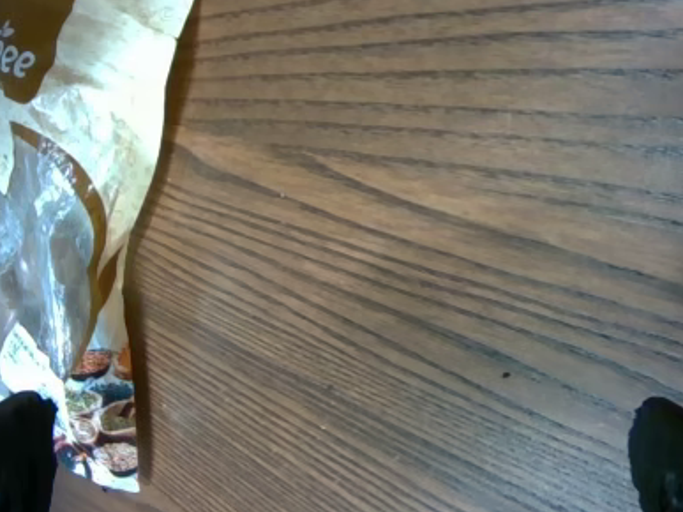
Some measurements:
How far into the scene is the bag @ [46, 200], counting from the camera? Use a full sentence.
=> Looking through the camera, the bag @ [46, 200] is about 20.2 cm away.
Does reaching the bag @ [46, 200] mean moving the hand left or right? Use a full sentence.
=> With respect to the fingers, the bag @ [46, 200] is located on the left.
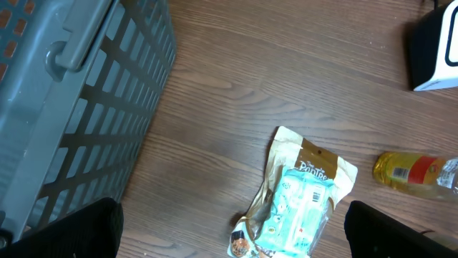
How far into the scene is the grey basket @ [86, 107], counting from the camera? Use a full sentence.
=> Looking through the camera, the grey basket @ [86, 107] is about 17.0 cm away.
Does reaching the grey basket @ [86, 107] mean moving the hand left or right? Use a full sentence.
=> With respect to the fingers, the grey basket @ [86, 107] is located on the left.
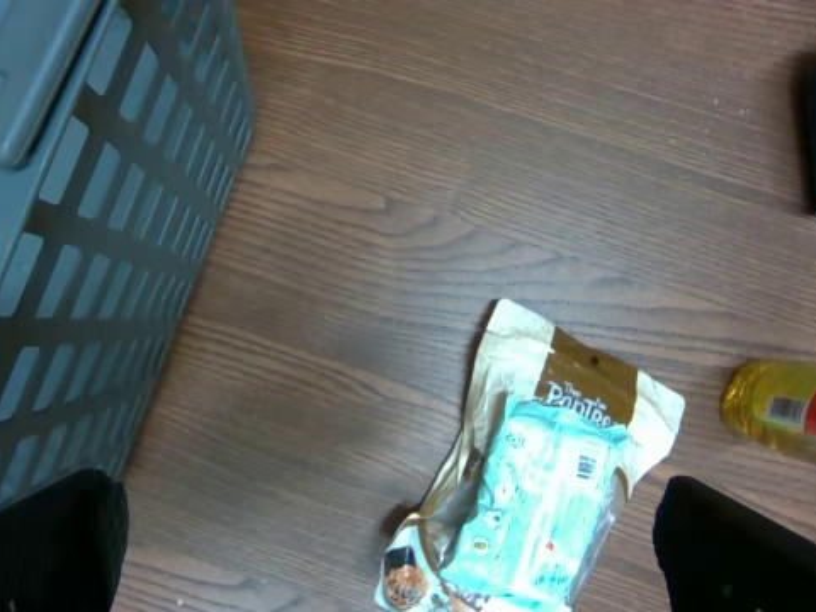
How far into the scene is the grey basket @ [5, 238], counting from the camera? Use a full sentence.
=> Looking through the camera, the grey basket @ [5, 238] is about 14.1 cm away.
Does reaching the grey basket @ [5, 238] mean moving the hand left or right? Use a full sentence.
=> With respect to the fingers, the grey basket @ [5, 238] is located on the left.
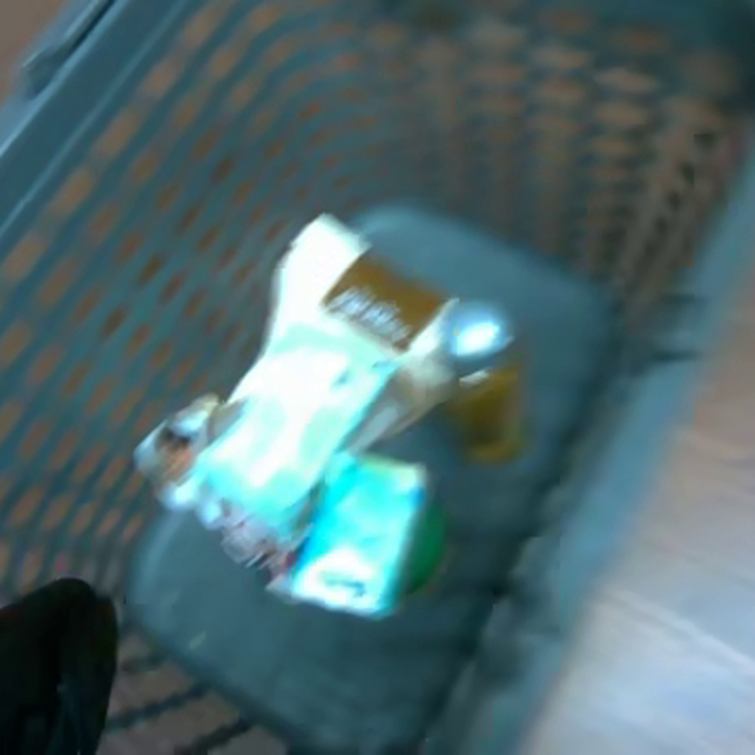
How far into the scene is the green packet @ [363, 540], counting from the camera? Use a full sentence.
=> Looking through the camera, the green packet @ [363, 540] is about 32.4 cm away.
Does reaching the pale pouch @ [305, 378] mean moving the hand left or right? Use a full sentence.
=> With respect to the fingers, the pale pouch @ [305, 378] is located on the left.
